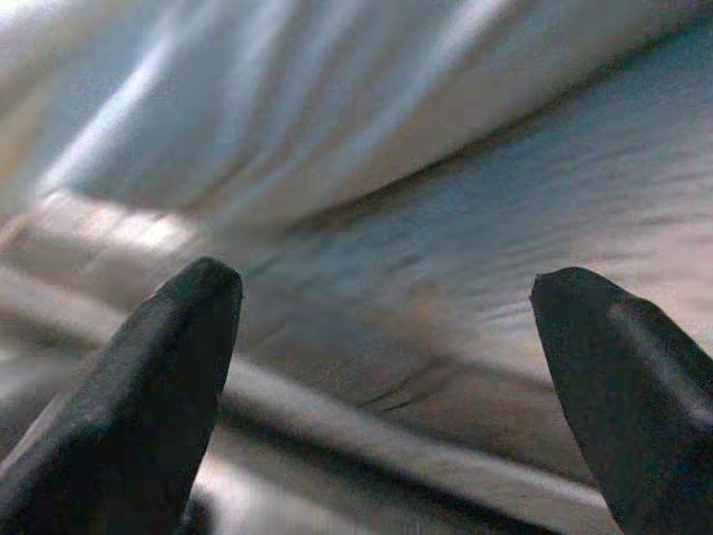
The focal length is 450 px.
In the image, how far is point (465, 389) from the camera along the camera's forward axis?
0.545 ft

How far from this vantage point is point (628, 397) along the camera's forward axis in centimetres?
6.8

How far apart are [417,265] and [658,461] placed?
11.0 centimetres

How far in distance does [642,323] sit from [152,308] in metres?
0.078

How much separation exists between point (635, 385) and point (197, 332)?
67 millimetres

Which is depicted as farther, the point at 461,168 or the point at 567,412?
the point at 461,168

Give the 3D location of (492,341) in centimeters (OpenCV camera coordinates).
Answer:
(4.5, 2.5, 15.0)

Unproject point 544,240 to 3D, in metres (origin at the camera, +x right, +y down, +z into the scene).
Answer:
(0.068, -0.009, 0.166)

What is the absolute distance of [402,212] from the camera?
178mm

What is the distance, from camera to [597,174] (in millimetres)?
177

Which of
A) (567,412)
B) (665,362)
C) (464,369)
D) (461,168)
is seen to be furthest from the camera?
(461,168)

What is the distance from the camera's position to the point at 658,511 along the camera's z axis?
0.210ft

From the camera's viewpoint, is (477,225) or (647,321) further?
(477,225)

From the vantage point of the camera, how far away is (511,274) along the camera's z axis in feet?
0.524

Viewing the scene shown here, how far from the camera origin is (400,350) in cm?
17.0

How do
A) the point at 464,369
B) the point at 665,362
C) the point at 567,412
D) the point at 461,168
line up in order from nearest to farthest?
the point at 665,362 < the point at 567,412 < the point at 464,369 < the point at 461,168

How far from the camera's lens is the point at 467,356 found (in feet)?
0.511

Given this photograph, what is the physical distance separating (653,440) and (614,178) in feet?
0.455

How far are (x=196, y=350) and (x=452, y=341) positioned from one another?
0.103 m

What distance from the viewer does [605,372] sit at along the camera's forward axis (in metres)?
0.075

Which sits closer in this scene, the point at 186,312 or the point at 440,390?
the point at 186,312

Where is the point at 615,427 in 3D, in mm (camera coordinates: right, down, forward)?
(41, 26, 72)

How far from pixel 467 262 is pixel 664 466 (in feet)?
0.351
